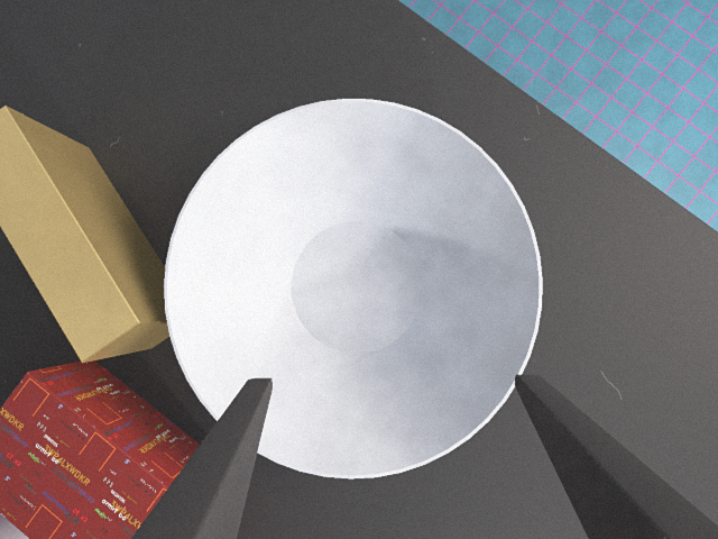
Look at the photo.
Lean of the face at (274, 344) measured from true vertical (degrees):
45
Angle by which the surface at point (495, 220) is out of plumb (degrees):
41
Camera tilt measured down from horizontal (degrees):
85
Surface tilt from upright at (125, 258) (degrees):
0
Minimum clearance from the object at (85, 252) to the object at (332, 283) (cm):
1.2
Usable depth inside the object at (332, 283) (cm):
7.6
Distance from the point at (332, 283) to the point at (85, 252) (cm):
18.3
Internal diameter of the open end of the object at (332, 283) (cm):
25.5
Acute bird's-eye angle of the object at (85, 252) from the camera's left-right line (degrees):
56
